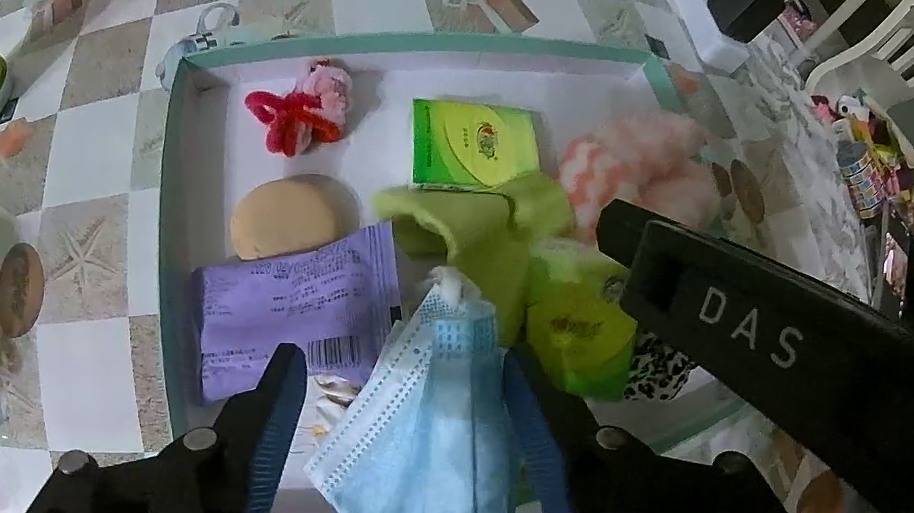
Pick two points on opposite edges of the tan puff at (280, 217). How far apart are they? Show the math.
Physical span ≈ 4.8 cm
Edges: (229, 226), (332, 208)
Span in pixels = √((332 − 229)² + (226 − 208)²) = 105 px
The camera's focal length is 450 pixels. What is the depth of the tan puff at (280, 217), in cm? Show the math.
Distance = focal length × physical span / span in pixels = 450 × 4.8 / 105 = 20.6 cm
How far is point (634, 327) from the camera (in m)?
0.157
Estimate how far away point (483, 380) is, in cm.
12.6
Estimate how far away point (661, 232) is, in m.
0.074
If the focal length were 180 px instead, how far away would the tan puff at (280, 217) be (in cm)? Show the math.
Distance = focal length × physical span / span in pixels = 180 × 4.8 / 105 = 8.2 cm
